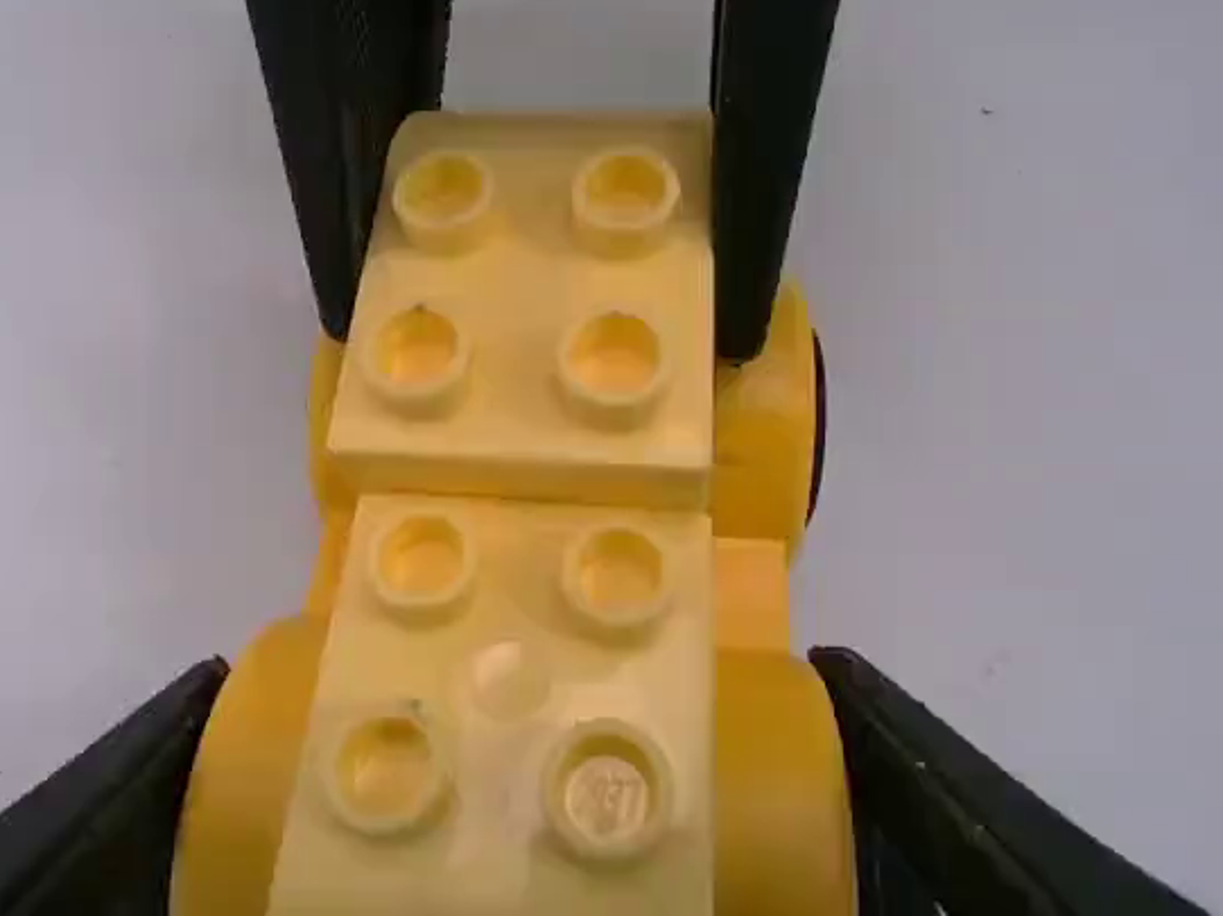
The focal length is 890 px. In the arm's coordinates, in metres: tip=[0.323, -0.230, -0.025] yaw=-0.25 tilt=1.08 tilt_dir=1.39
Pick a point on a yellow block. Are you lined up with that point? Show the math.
Yellow block: at (507, 758)
Going straight down, the gripper lands at: (523, 702)
Error right in the image ≈ 0.002 m
Error up in the image ≈ -0.013 m
Image right, in the arm's axes = (cos(yaw), sin(yaw)) = (cos(-0.25), sin(-0.25)) = (0.969, -0.247)
Image up, in the arm's axes = (-sin(yaw), cos(yaw)) = (0.247, 0.969)
Move = error right · image right + error up · image up = 0.002 · (0.969, -0.247) + (-0.013) · (0.247, 0.969) = (-0.001, -0.013) m
Goal = tip + move = (0.323, -0.230) + (-0.001, -0.013) = (0.322, -0.243) m
Distance to move = √((-0.001)² + (-0.013)²) = 0.013 m
Lined up (within 0.02 m)? 0.013 < 0.02, so yes
